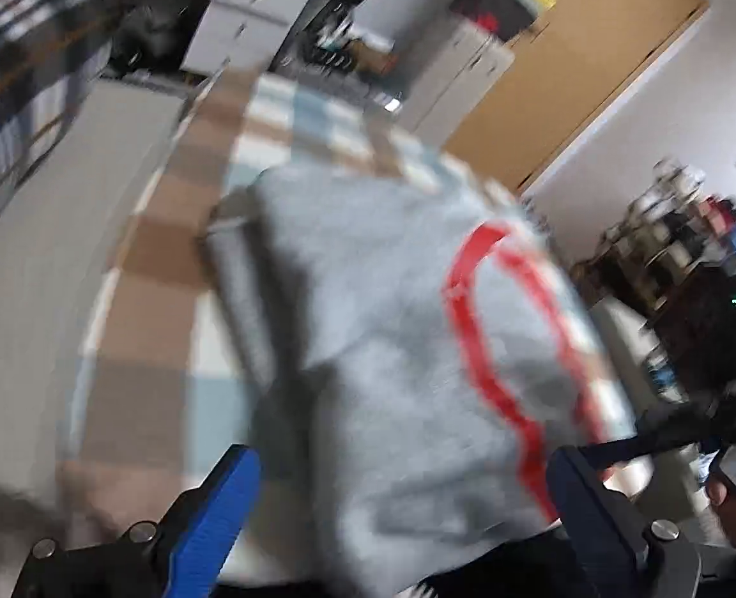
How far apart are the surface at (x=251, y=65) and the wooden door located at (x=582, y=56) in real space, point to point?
155 centimeters.

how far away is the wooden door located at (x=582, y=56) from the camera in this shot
144 centimeters.

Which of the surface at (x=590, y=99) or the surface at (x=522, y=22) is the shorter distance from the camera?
The surface at (x=522, y=22).

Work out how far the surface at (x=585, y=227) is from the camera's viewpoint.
165 centimeters.

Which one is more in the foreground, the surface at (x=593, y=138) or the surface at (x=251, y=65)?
The surface at (x=251, y=65).

